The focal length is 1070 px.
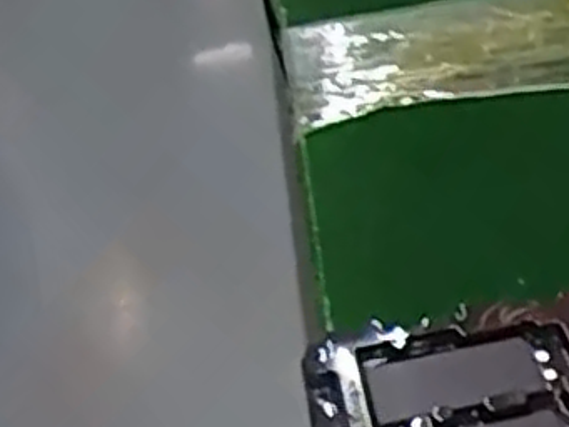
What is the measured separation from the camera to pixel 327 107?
3.128 feet

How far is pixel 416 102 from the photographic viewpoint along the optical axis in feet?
3.075

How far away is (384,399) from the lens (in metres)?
0.520

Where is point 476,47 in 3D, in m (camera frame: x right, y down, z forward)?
(0.176, -0.153, 0.983)

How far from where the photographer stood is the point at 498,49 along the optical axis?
97.2 centimetres

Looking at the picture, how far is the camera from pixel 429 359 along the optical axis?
0.536 meters

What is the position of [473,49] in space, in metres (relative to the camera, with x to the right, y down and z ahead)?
(0.173, -0.151, 0.982)

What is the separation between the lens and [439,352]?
21.23 inches

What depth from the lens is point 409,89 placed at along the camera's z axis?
0.952 meters

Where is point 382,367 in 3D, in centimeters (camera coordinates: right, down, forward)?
(5.0, 7.8, 54.1)

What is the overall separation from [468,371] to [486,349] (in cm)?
1.8

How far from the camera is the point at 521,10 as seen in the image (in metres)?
1.033

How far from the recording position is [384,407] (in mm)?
514
